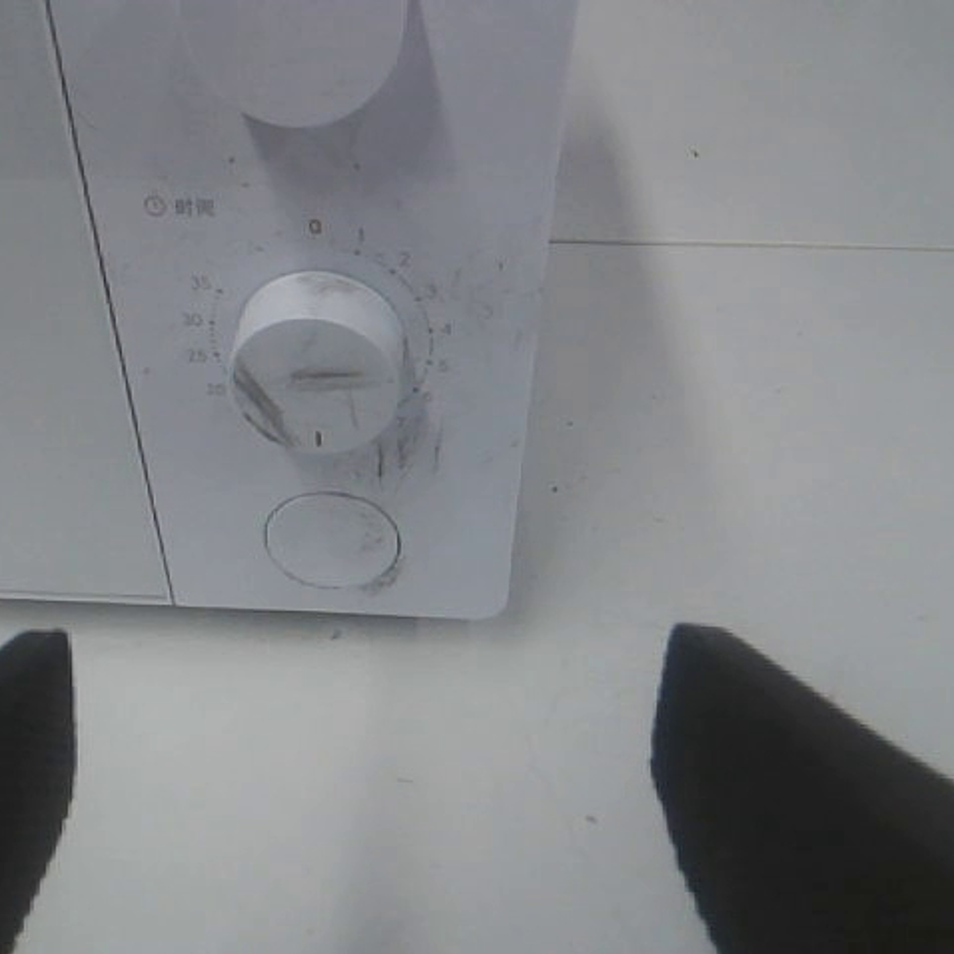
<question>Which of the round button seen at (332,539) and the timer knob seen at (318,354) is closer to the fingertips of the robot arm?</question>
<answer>The timer knob</answer>
